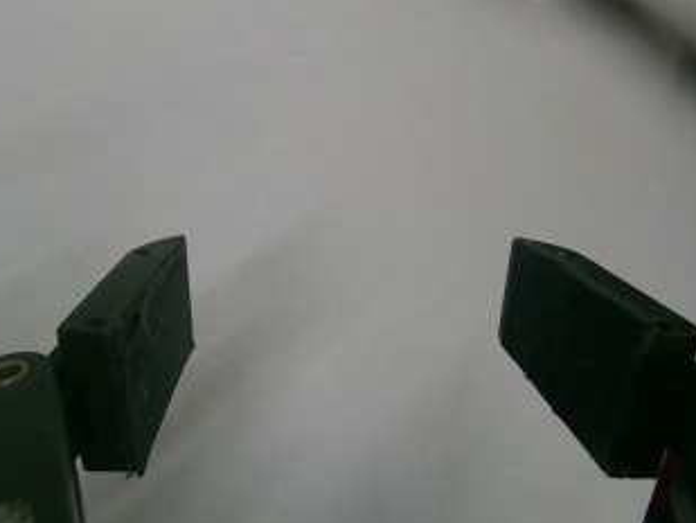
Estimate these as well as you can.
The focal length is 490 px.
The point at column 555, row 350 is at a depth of 0.094 m.
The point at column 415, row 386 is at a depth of 0.166 m.
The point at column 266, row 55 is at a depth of 0.211 m.
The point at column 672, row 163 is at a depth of 0.297 m.
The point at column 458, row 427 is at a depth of 0.166 m.
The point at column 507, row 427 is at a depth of 0.173 m.
